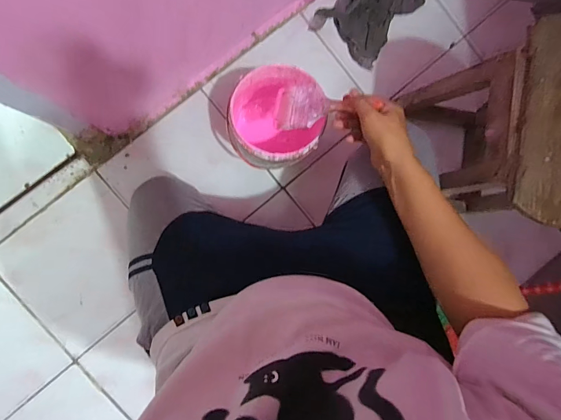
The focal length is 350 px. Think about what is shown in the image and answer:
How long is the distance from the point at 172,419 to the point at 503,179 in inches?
19.92

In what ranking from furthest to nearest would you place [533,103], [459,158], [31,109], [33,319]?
[459,158], [33,319], [31,109], [533,103]

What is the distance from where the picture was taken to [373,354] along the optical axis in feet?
1.126

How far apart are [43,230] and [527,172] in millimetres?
926

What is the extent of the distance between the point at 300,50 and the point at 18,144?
0.671m

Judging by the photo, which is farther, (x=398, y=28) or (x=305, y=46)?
(x=398, y=28)

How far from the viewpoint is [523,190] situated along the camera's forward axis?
0.490m

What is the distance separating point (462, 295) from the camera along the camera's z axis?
0.409 metres

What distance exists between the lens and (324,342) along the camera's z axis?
0.336m

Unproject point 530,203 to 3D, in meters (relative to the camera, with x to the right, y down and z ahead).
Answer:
(0.344, -0.009, 0.489)

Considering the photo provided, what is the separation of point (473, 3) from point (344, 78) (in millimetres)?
429

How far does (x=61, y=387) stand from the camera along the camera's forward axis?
0.781 m

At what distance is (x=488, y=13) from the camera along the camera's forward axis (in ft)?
3.019

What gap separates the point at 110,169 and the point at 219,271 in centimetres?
41.1

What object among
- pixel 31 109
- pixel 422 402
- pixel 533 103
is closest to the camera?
pixel 422 402

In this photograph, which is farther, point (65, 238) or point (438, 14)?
point (438, 14)

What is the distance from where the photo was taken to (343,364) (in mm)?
332

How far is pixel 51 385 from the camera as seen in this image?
2.562 ft

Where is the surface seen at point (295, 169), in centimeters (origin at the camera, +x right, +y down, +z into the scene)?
(3.5, -9.7, 83.9)

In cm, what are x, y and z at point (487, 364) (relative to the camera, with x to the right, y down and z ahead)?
(18.6, 13.9, 31.9)

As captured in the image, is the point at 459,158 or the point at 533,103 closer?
the point at 533,103

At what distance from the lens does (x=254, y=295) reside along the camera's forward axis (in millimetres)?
449

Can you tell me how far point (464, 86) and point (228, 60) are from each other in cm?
51.0
